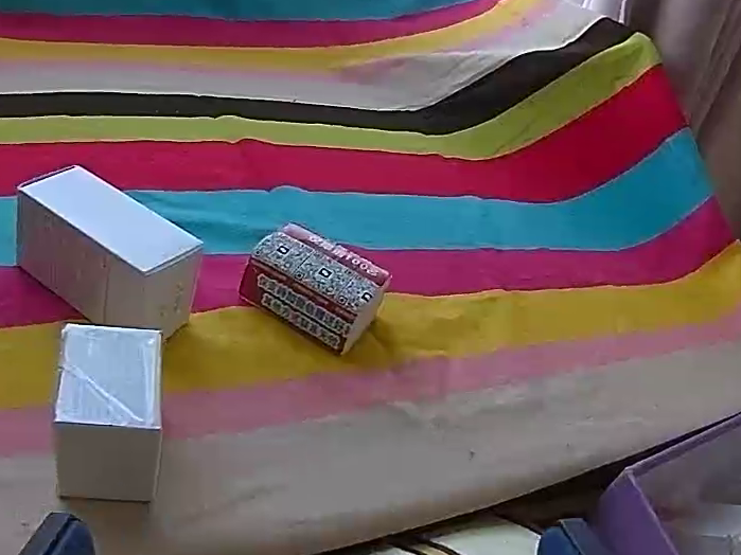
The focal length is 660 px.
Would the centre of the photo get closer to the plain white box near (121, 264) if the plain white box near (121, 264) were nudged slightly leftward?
no
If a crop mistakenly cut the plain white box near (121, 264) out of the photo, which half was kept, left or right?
right
